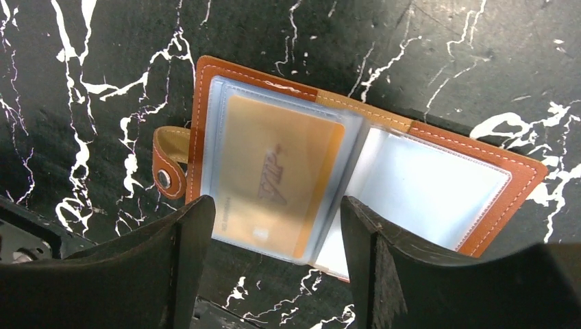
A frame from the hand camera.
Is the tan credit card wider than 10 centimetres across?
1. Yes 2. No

2

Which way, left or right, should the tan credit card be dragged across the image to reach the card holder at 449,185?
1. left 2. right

2

